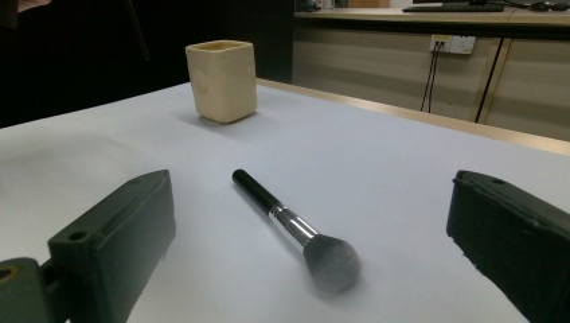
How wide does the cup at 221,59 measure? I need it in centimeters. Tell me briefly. Probably around 9.3 centimetres.
